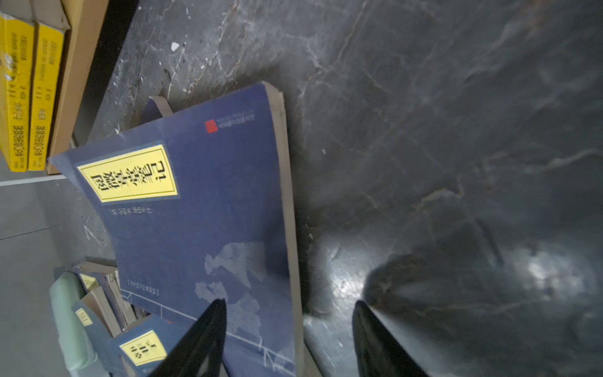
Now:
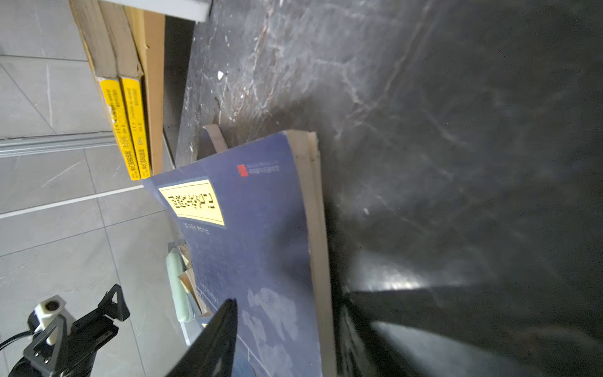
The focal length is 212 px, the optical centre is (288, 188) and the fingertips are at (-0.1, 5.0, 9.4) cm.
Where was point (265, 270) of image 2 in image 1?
[234, 224]
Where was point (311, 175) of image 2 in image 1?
[281, 126]
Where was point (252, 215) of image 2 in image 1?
[218, 173]
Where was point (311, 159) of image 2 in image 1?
[280, 113]
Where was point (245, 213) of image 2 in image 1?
[209, 173]
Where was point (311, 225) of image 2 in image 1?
[282, 168]
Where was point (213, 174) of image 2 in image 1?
[169, 136]
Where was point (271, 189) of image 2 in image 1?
[244, 139]
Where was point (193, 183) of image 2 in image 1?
[138, 153]
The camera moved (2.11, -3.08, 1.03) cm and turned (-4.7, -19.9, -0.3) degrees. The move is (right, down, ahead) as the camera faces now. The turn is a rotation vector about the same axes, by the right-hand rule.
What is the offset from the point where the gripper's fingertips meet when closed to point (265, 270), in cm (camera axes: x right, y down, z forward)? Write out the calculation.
Same point in image 1: (234, 224)
Lens distortion: small
Corrected for the turn = (234, 224) rotated by (4.7, 19.9, 0.3) degrees = (309, 205)
Parallax in y = 205 - 270 = -65 px
Pixels from centre = 205 - 188 = 17 px
Depth = (focal length * move down - pixels from centre * move ahead) / parallax = (212 * (-3.08) - 17 * 1.03) / (-65) = (-652.96 - 17.51) / (-65) = -670.47 / (-65) = 10.3 cm
Right of the camera: about -1.1 cm
Down from the camera: about 3.7 cm
Offset = (right, down, depth) - fingertips = (-1.1, 3.7, 10.3) - (-0.1, 5.0, 9.4) = (-1.0, -1.3, 0.9) cm
Would closing now pinch that exact spot? maybe
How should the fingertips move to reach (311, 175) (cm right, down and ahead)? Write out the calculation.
Same point in image 1: (281, 126)
Lens distortion: small
Corrected for the turn = (281, 126) rotated by (4.7, 19.9, 0.3) degrees = (358, 103)
Parallax in y = 103 - 175 = -72 px
Pixels from centre = 103 - 188 = -85 px
Depth = (focal length * move down - pixels from centre * move ahead) / parallax = (212 * (-3.08) - (-85) * 1.03) / (-72) = (-652.96 - (-87.55)) / (-72) = -565.41 / (-72) = 7.9 cm
Right of the camera = (x - centre x) * depth / focal length = (311 - 288) * 7.9 / 212 = 0.9 cm
Down from the camera = (y - centre y) * depth / focal length = (175 - 188) * 7.9 / 212 = -0.5 cm
Offset = (right, down, depth) - fingertips = (0.9, -0.5, 7.9) - (-0.1, 5.0, 9.4) = (1.0, -5.5, -1.5) cm
Would closing now pinch that exact spot? no
